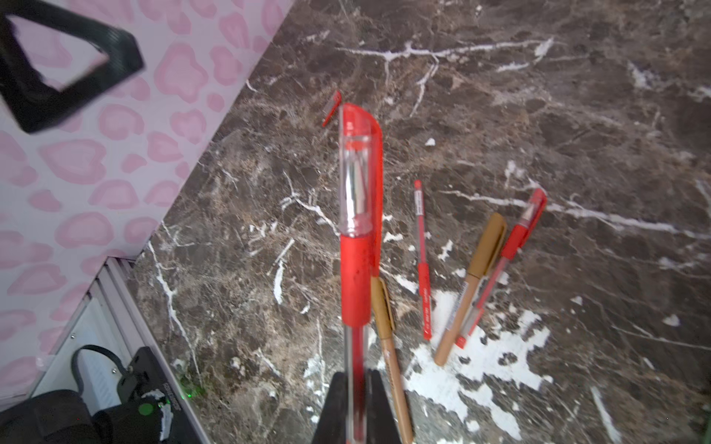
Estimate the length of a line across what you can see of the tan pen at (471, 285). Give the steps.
Physical span ≈ 13.7 cm
Opposite edges: (438, 365), (501, 216)
Span in the image = √((501 - 438)² + (365 - 216)²) = 162 px
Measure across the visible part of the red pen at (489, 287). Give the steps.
Physical span ≈ 14.9 cm
Opposite edges: (457, 345), (544, 191)
Span in the image = √((544 - 457)² + (345 - 191)²) = 177 px
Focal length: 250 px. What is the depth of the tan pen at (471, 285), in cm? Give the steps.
Distance = focal length · physical span / span in the image = 250 · 13.7 / 162 = 21.1 cm
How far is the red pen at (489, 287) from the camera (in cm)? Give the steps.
Distance = focal length · physical span / span in the image = 250 · 14.9 / 177 = 21.0 cm
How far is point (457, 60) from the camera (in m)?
0.298
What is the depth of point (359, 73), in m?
0.354
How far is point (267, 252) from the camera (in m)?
0.336
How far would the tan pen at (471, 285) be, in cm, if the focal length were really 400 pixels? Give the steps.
Distance = focal length · physical span / span in the image = 400 · 13.7 / 162 = 33.8 cm
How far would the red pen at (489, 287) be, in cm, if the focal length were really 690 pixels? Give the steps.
Distance = focal length · physical span / span in the image = 690 · 14.9 / 177 = 58.1 cm
